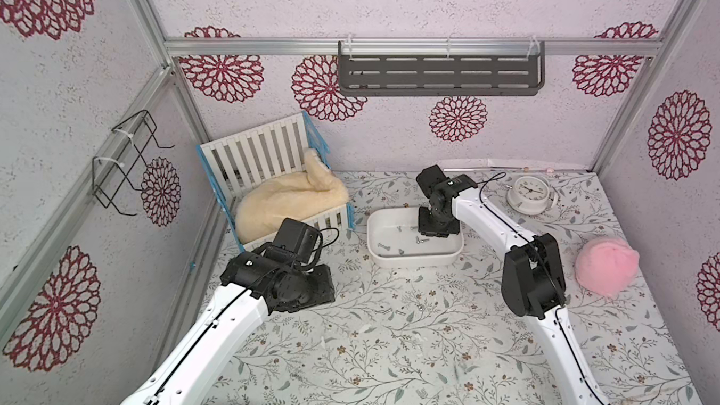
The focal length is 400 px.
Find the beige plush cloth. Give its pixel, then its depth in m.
(266, 204), 1.036 m
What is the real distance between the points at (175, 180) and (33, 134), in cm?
41.4
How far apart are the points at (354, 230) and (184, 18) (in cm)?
65.0
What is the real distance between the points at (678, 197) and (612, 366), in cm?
42.6
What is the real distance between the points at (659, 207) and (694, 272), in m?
0.185
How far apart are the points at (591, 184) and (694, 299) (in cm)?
43.8
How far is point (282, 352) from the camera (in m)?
0.887
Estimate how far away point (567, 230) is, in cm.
110.3
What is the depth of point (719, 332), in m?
0.821
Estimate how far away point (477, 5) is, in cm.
90.1
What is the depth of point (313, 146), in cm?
112.5
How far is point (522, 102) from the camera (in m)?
1.119
